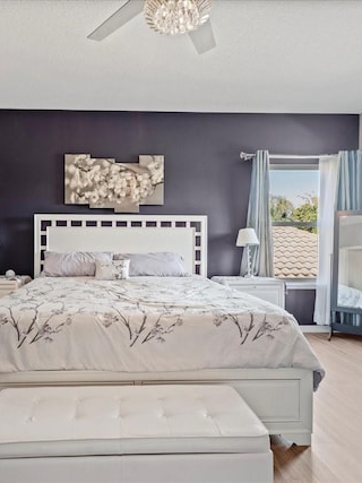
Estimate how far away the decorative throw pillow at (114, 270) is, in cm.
410.2
